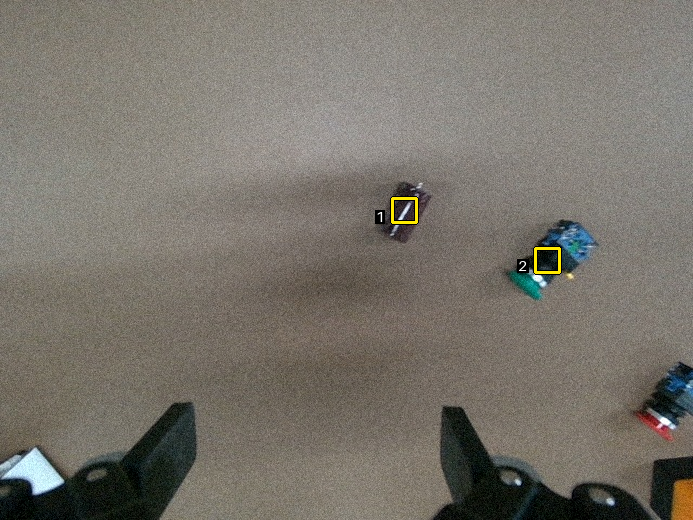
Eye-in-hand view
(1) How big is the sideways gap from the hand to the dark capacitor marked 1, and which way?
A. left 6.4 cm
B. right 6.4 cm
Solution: B
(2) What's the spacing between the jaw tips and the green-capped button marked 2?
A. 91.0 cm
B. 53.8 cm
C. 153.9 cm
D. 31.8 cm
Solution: D
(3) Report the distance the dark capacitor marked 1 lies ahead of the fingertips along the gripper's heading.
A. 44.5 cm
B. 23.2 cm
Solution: B
